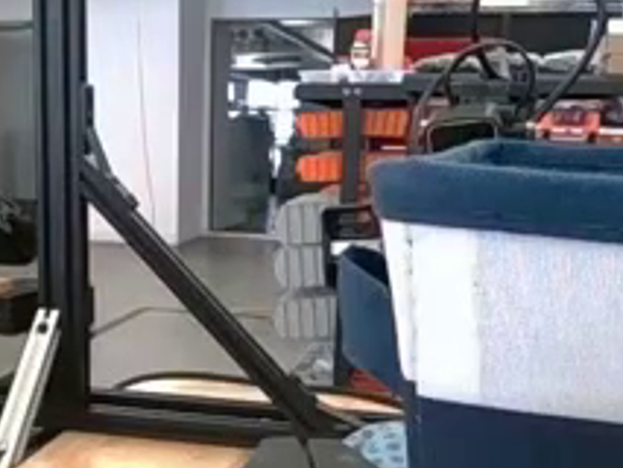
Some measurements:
lens-to-pixel 443,168 distance (mm) = 149
lens-to-pixel 171,95 distance (mm) = 5208
lens-to-pixel 440,317 distance (mm) = 153
lens-to-pixel 422,168 distance (mm) = 150
lens-to-pixel 358,428 distance (mm) = 760
lens-to-pixel 513,235 distance (mm) = 147
